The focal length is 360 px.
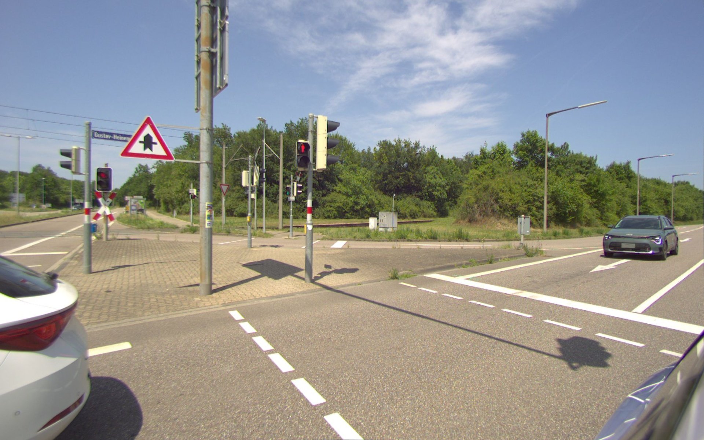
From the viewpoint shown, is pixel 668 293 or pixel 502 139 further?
pixel 502 139

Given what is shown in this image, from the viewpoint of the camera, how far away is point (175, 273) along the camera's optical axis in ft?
28.6

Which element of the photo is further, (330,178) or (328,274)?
(330,178)

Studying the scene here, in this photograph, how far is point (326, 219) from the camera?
44030mm

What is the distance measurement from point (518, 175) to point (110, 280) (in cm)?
3438

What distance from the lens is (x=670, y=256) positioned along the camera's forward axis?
12723 mm

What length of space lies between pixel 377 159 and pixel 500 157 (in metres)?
33.8

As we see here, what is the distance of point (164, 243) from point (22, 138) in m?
28.7

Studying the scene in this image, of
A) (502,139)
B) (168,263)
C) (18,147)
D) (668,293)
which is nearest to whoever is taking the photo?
(668,293)

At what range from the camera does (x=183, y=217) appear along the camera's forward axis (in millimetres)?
41211

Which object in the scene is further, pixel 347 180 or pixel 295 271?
pixel 347 180

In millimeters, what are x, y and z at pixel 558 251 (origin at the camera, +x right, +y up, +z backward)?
(8937, -1455, -15405)

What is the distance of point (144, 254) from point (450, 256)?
33.2ft

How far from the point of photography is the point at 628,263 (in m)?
11.4

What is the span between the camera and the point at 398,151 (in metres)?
63.0

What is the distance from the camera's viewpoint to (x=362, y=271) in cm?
944

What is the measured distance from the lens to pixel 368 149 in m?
77.8

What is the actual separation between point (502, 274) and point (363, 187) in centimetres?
4152

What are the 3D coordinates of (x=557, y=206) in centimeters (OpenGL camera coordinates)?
(1927, 85, -3333)

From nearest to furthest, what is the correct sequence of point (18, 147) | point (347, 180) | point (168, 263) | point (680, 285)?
point (680, 285), point (168, 263), point (18, 147), point (347, 180)

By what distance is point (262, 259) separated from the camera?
11.2 m

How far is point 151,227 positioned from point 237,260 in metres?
20.5

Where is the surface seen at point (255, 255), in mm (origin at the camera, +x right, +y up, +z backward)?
(-3039, -1279, -12074)
